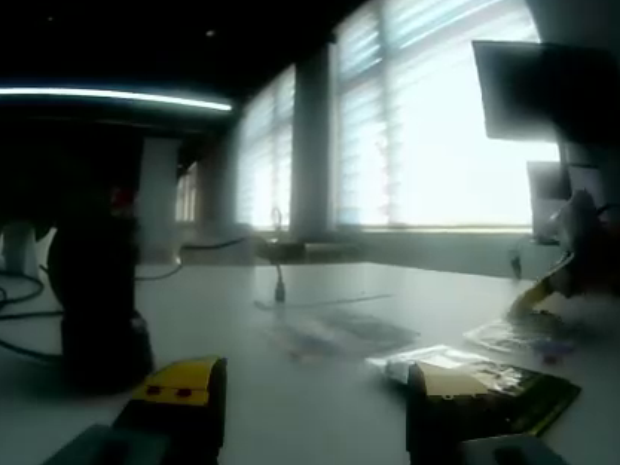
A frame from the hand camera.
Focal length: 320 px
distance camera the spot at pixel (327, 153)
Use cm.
288.9 cm

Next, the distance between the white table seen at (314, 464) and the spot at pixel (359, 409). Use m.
0.090 m

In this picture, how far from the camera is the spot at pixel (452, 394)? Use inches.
3.3 in

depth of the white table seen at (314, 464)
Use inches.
6.2 in

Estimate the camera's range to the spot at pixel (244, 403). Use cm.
25.3 cm

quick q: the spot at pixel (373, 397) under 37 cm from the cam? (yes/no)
Yes

